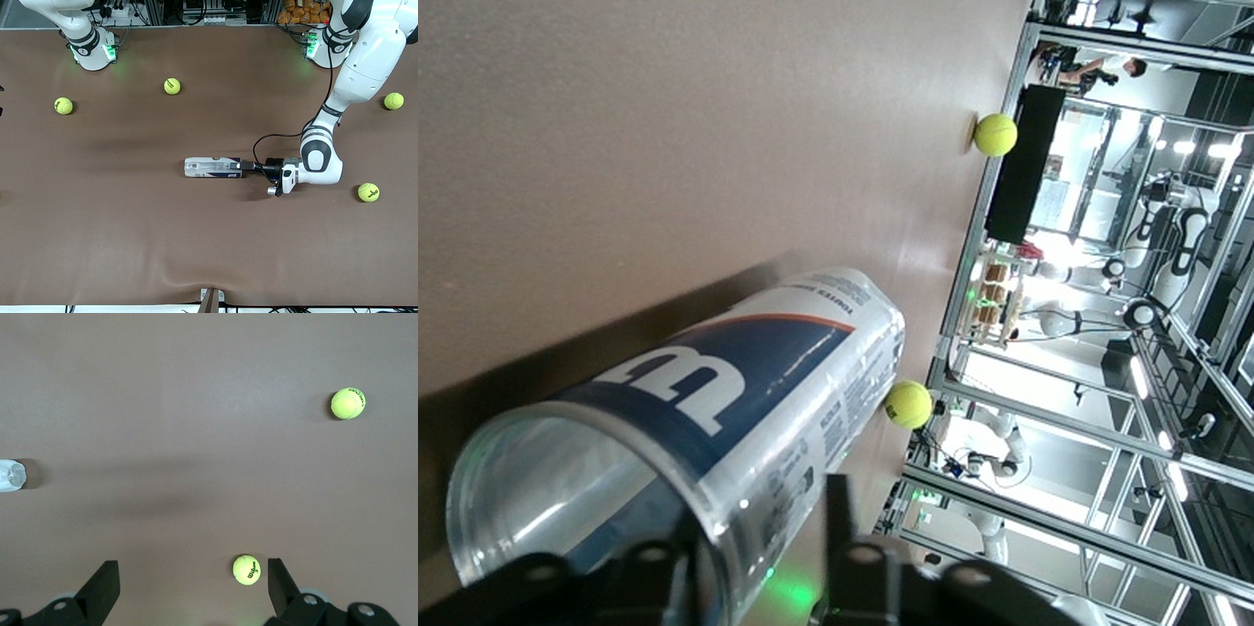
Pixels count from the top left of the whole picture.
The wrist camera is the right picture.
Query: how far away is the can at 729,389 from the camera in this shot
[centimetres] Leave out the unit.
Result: 16.1
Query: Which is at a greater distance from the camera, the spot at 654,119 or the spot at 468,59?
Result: spot at 654,119
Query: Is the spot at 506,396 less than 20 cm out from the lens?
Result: Yes
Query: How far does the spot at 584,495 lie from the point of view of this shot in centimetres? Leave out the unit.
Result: 17.9
